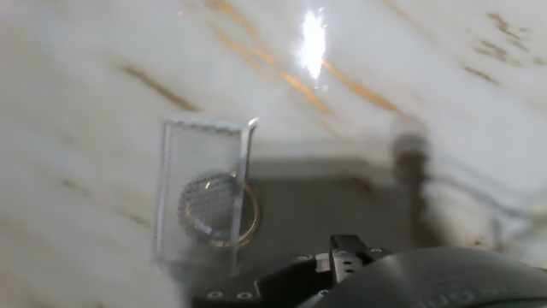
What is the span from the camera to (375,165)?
28.5 cm

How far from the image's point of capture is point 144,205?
29.1 centimetres

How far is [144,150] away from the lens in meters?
0.28

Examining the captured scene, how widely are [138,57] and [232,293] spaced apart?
218mm

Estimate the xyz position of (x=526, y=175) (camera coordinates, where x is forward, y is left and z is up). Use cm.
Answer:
(28.5, -18.2, -1.5)

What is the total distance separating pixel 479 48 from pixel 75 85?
288mm

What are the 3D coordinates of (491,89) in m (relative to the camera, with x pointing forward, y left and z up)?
(0.277, -0.151, 0.047)

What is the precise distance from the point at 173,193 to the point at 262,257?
83mm

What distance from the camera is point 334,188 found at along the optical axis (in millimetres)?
288

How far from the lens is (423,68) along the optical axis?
0.904 feet

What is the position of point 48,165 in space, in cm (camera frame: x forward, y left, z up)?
(28.8, 17.1, -0.7)

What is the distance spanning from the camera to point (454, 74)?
0.905ft

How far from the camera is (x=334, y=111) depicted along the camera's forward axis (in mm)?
280

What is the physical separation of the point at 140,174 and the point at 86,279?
94 mm

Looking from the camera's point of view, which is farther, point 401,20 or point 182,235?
point 182,235

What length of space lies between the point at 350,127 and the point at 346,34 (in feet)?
0.22

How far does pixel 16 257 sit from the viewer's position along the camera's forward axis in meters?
0.30

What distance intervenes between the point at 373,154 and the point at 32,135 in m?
0.25

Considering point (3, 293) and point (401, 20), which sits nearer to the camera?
point (401, 20)

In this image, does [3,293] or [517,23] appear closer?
[517,23]

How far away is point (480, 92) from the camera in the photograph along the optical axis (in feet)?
0.91
